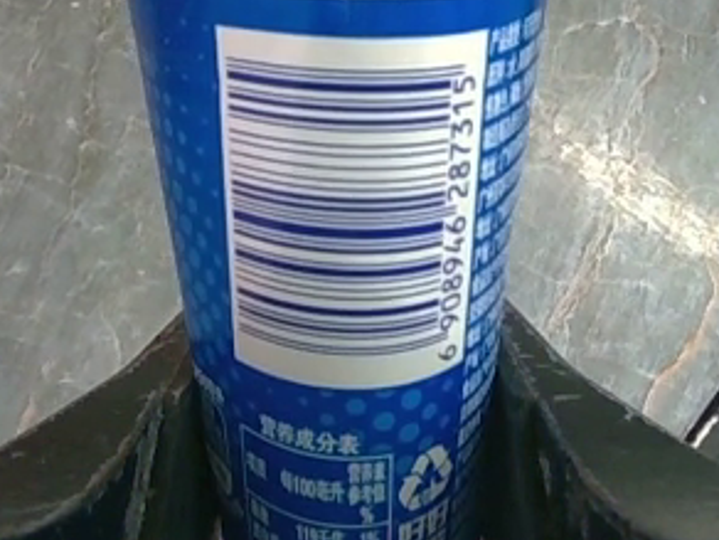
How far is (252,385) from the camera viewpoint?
0.338 ft

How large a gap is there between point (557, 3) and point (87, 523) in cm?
28.8

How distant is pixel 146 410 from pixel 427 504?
0.111ft

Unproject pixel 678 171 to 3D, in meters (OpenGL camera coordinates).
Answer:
(0.109, 0.034, -0.326)

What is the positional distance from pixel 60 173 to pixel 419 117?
25.6 cm

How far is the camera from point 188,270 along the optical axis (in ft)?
0.338

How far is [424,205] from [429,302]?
0.011 m

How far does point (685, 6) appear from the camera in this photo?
32.4 cm

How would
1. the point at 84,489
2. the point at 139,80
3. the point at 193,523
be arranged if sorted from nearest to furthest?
the point at 84,489
the point at 193,523
the point at 139,80

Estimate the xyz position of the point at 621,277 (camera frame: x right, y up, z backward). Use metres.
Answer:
(0.089, -0.002, -0.327)

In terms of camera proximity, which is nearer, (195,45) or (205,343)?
(195,45)

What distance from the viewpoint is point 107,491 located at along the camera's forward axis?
78 millimetres

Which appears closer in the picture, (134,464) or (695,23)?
(134,464)

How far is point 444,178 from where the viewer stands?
0.296 ft

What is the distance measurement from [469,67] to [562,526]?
1.55 inches

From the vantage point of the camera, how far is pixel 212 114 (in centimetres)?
8.9

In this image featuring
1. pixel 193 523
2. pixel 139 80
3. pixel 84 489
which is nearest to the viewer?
pixel 84 489

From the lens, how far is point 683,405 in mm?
329

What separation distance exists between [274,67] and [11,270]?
0.851 feet

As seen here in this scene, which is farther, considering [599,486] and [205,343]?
[205,343]

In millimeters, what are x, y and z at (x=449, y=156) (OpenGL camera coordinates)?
(8, 11, -89)

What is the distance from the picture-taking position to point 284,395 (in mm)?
101

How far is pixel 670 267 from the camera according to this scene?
327 mm
